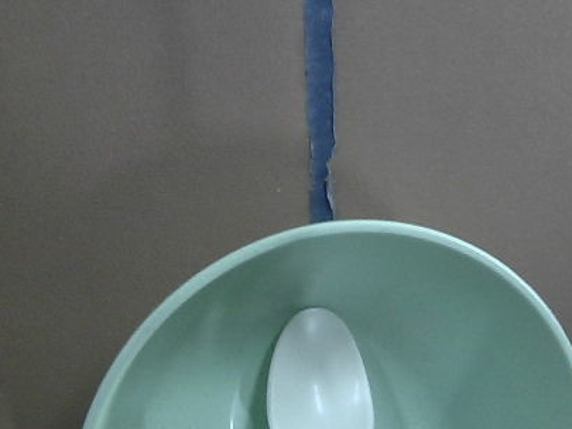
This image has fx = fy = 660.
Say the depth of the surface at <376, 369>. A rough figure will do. ~209 mm
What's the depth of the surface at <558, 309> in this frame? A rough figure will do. ~229 mm
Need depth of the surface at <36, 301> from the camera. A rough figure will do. ~200 mm
